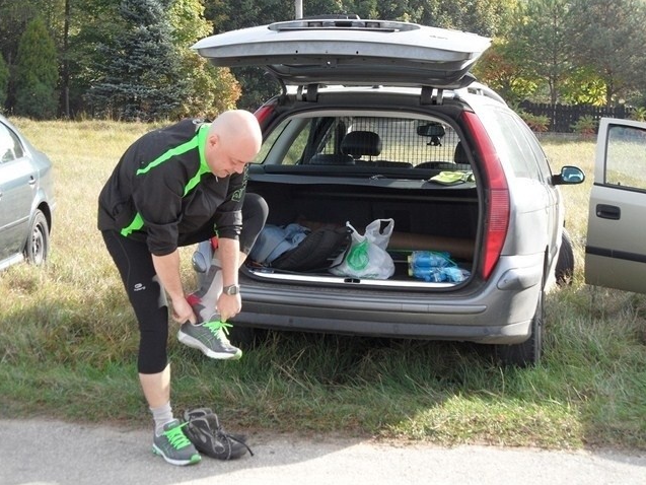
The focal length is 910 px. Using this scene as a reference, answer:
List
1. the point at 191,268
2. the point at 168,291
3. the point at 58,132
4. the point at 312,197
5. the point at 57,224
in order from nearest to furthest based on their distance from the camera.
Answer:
the point at 168,291 → the point at 312,197 → the point at 191,268 → the point at 57,224 → the point at 58,132

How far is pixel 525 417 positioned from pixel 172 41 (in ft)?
110

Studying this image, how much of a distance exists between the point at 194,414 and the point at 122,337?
1.60 m

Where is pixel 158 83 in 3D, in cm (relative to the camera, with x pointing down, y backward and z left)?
(-623, -3565, 645)

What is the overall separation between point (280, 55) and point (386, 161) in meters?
2.42

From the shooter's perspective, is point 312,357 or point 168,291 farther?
point 312,357

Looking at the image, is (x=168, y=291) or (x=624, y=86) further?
(x=624, y=86)

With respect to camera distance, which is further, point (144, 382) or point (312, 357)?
point (312, 357)

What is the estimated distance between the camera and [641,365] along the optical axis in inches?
213

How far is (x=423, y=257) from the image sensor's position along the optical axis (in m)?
5.55

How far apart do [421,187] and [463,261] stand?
586mm

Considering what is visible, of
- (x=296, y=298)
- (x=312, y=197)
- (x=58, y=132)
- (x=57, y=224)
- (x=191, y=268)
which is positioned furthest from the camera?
(x=58, y=132)

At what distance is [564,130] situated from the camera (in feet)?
138

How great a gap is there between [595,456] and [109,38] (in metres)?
37.3

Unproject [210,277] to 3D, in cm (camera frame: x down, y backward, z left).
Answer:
(17, -445, 55)

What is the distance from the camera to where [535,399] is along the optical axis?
15.9ft

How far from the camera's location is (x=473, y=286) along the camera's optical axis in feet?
15.5

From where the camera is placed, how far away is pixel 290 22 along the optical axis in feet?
15.9

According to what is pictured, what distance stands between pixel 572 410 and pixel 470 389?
62 cm

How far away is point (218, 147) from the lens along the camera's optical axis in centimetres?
375

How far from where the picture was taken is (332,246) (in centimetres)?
548

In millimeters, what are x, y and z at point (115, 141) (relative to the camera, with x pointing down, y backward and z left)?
(-2583, -23247, 5322)

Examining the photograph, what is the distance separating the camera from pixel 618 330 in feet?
19.6
